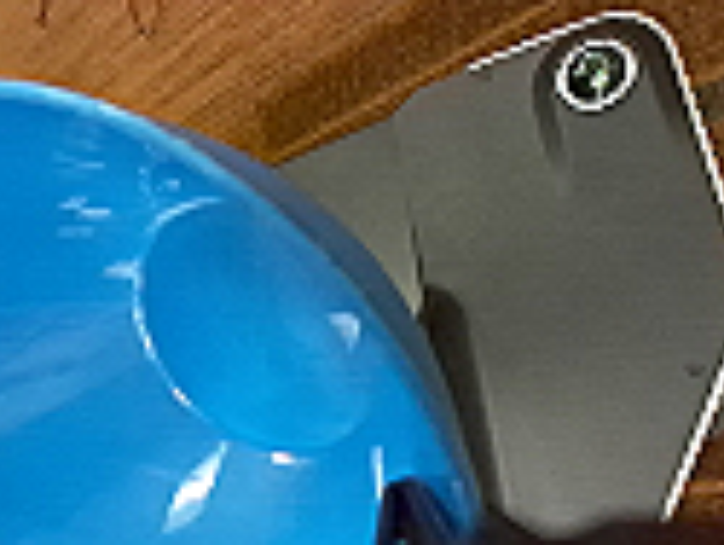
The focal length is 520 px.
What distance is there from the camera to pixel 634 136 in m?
0.404

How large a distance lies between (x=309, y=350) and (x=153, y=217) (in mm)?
64

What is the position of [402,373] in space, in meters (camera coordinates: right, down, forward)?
(0.008, 0.019, 0.100)

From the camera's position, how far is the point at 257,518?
17.5cm

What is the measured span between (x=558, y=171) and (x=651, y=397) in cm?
18.3

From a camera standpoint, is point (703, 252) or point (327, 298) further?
point (703, 252)

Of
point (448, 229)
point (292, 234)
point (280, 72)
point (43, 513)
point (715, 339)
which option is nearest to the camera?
point (292, 234)

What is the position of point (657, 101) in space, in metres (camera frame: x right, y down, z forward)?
(0.221, -0.129, 0.399)

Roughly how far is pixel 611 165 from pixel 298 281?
34.1 centimetres

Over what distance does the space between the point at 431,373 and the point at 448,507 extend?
2.6 centimetres

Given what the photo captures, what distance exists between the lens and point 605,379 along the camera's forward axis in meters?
0.394

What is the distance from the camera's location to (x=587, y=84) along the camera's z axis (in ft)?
1.367

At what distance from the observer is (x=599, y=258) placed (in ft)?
1.333

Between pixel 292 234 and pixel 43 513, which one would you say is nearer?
pixel 292 234

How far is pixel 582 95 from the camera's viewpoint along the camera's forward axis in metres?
0.419

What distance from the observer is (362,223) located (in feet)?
1.797

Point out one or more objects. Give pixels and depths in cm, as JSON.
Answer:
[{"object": "blue bowl", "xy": [136, 327], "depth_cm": 18.0}]

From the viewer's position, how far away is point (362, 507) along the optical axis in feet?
0.524
